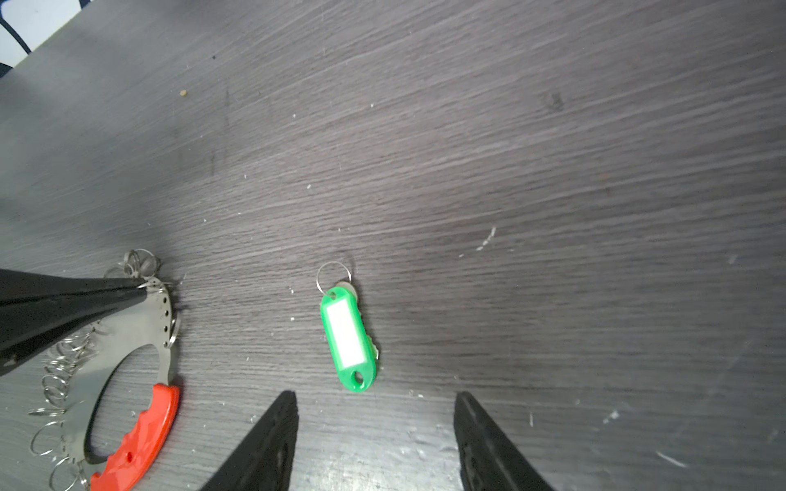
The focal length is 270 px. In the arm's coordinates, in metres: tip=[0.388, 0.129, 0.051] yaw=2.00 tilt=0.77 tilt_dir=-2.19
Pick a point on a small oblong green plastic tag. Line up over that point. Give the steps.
Small oblong green plastic tag: pixel (353, 350)
Going straight down, the gripper lands at: (406, 378)
Gap right in the picture ≈ -0.026 m
Gap up in the picture ≈ 0.011 m
Picture right, in the arm's axes = (cos(yaw), sin(yaw)) = (cos(2.00), sin(2.00)) = (-0.416, 0.909)
Picture up, in the arm's axes = (-sin(yaw), cos(yaw)) = (-0.909, -0.416)
Move = gap right * picture right + gap up * picture up = -0.026 * (-0.416, 0.909) + 0.011 * (-0.909, -0.416) = (0.001, -0.028) m
New position = tip + move = (0.388, 0.129) + (0.001, -0.028) = (0.389, 0.101) m
Length of the move = sqrt(0.001^2 + (-0.028)^2) = 0.028 m
Already lined up (within 0.02 m)? 0.028 >= 0.02, so no
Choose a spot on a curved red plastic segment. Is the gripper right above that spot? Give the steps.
Curved red plastic segment: pixel (129, 462)
Going straight down, the gripper lands at: (406, 378)
Gap right in the picture ≈ -0.198 m
Gap up in the picture ≈ -0.068 m
Picture right, in the arm's axes = (cos(yaw), sin(yaw)) = (cos(2.00), sin(2.00)) = (-0.416, 0.909)
Picture up, in the arm's axes = (-sin(yaw), cos(yaw)) = (-0.909, -0.416)
Move = gap right * picture right + gap up * picture up = -0.198 * (-0.416, 0.909) + (-0.068) * (-0.909, -0.416) = (0.144, -0.152) m
New position = tip + move = (0.388, 0.129) + (0.144, -0.152) = (0.532, -0.023) m
Length of the move = sqrt(0.144^2 + (-0.152)^2) = 0.209 m
Lined up (within 0.02 m)? 0.209 >= 0.02, so no
